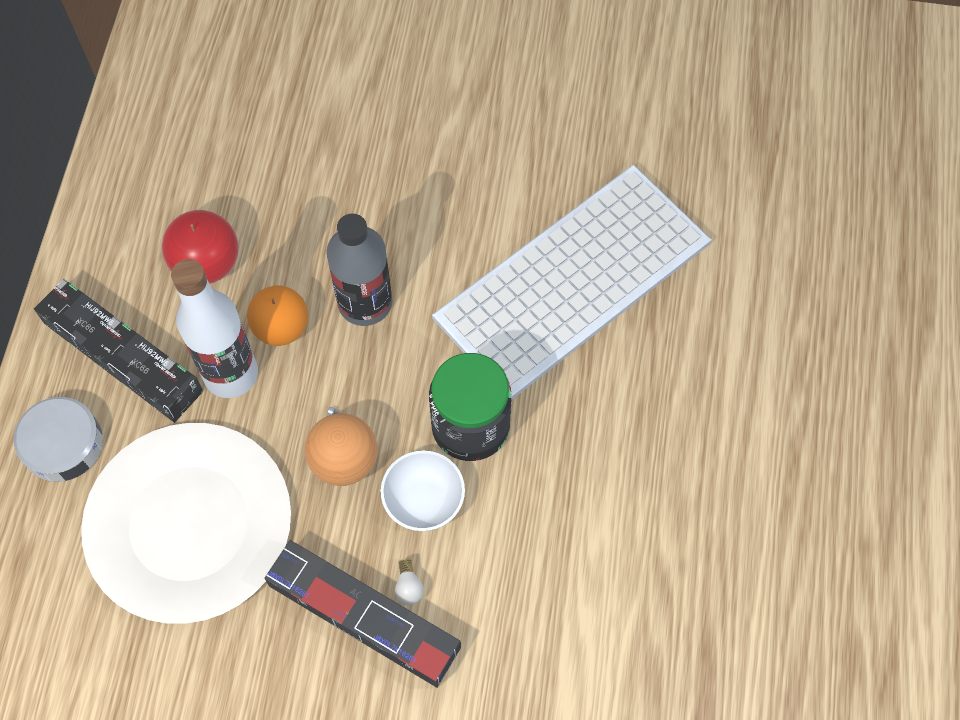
Query: Any idea how far the keyboard at (573, 279) is from the surface at (62, 648), in metres? Tell me briefly.
Result: Around 0.66 m, point to point.
Query: From the camera, how far is the surface at (149, 438), in metres? Tell me briefly.
Result: About 1.37 m from the camera.
Query: the camera and the ball at (341, 449) more than 2 m apart?
Result: No
Query: Say the depth of the surface at (572, 269). Give it in metres. Tell me briefly.
Result: 1.45 m from the camera.
Query: Camera distance of the box at (119, 350), in metres? Tell me briefly.
Result: Estimated at 1.39 m.
